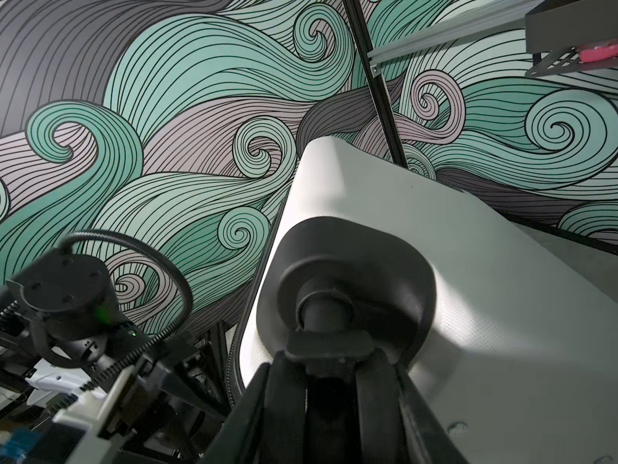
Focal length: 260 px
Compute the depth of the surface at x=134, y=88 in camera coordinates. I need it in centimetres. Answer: The depth is 54.3 cm.
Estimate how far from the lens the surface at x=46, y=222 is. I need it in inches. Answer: Around 22.3 in.
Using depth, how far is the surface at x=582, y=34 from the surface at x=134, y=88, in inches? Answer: 27.3 in
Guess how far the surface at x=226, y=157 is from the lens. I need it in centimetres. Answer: Maybe 65.0 cm.
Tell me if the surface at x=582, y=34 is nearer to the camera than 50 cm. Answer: yes
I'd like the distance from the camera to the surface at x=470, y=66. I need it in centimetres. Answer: The surface at x=470, y=66 sits about 48.7 cm away.
